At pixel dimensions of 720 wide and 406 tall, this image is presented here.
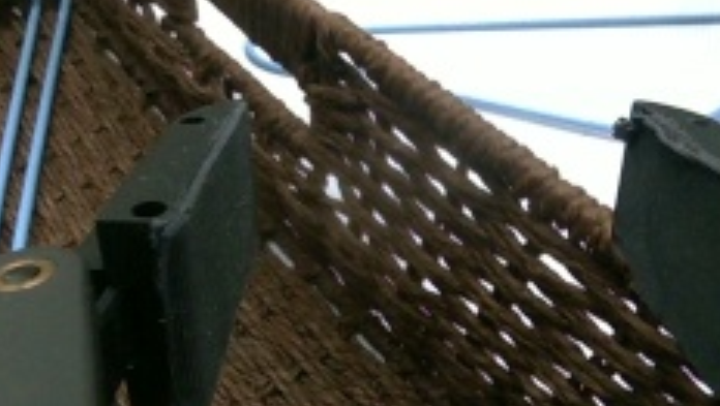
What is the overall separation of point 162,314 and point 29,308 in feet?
0.048

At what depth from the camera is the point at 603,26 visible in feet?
1.277

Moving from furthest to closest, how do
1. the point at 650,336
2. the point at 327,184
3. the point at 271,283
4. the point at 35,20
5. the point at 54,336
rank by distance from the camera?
the point at 35,20
the point at 271,283
the point at 327,184
the point at 650,336
the point at 54,336

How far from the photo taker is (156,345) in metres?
0.082

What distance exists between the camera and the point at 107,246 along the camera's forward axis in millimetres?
80

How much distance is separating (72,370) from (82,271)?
0.016 meters

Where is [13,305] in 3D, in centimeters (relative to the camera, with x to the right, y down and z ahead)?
(-3.6, 1.1, 7.1)

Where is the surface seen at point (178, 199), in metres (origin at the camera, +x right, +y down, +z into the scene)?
(-0.022, 0.000, 0.082)

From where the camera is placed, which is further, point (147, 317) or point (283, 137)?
point (283, 137)

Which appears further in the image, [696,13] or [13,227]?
[696,13]

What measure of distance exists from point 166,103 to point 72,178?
0.054 meters

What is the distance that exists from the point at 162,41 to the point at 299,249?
3.93 inches

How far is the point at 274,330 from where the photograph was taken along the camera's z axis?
24.6 cm

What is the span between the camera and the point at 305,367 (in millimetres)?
237

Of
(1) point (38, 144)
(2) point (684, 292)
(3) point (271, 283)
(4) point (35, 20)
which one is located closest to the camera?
(2) point (684, 292)

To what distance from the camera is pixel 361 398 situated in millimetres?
231

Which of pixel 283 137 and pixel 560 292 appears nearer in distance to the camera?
pixel 560 292

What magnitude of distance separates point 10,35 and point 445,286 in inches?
10.79

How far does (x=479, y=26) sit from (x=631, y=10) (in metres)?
0.101

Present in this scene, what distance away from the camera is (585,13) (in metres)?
0.396

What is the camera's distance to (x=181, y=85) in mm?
277

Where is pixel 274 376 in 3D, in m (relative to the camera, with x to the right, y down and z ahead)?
(-0.029, 0.060, 0.235)

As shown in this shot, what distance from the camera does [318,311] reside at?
0.252 metres
